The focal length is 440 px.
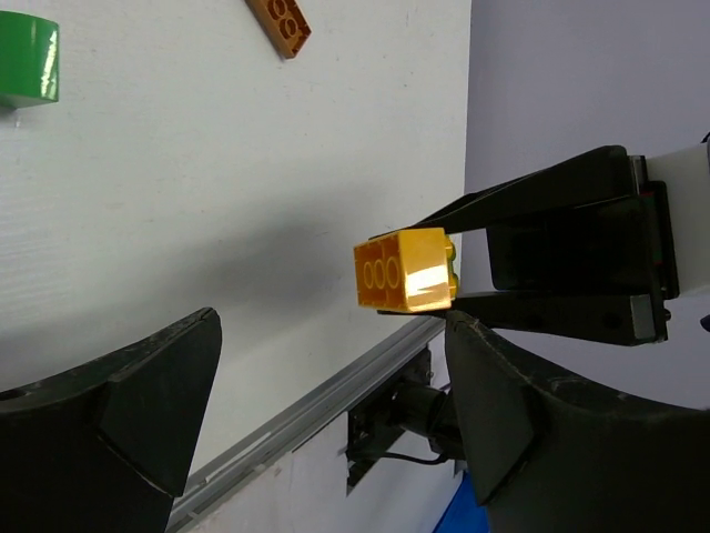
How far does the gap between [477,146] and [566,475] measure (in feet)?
2.342

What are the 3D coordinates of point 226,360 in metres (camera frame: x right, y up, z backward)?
(-0.094, -0.071, -0.342)

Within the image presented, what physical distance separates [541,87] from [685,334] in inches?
16.29

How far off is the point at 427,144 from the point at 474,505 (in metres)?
0.700

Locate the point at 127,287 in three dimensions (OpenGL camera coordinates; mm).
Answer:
(-136, -10, -268)

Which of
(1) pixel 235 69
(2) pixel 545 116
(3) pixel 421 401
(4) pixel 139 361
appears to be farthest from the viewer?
(2) pixel 545 116

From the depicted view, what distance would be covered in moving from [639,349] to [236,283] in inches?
24.73

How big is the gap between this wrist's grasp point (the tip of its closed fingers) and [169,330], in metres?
0.053

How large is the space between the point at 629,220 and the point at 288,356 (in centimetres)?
29.9

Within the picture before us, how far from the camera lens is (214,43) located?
0.291m

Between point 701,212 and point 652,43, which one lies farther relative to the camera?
point 652,43

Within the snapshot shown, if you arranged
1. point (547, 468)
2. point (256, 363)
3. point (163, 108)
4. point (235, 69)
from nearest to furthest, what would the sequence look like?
1. point (547, 468)
2. point (163, 108)
3. point (235, 69)
4. point (256, 363)

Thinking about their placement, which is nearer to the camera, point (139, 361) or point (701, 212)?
point (139, 361)

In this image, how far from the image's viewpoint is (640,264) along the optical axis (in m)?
0.176

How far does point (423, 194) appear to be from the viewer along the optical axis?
22.59 inches

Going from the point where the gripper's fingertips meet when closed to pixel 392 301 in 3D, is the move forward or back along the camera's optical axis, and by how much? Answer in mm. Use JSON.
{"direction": "forward", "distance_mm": 28}

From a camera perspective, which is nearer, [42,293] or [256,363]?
[42,293]

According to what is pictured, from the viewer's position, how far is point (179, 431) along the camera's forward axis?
11.3 cm

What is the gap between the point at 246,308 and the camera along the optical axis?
0.351 metres

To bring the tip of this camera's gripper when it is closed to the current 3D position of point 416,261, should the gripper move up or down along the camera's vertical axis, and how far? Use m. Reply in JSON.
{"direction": "up", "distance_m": 0.020}

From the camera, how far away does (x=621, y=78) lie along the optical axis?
58.2 centimetres

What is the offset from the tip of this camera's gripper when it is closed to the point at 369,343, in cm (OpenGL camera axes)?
(3.3, -7.0, -37.0)

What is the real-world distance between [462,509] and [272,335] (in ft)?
2.253

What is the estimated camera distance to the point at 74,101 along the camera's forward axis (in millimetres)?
229

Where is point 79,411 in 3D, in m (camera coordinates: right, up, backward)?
(-0.044, -0.023, -0.072)

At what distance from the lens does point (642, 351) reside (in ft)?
2.144

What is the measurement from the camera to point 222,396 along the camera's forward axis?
34.4 centimetres
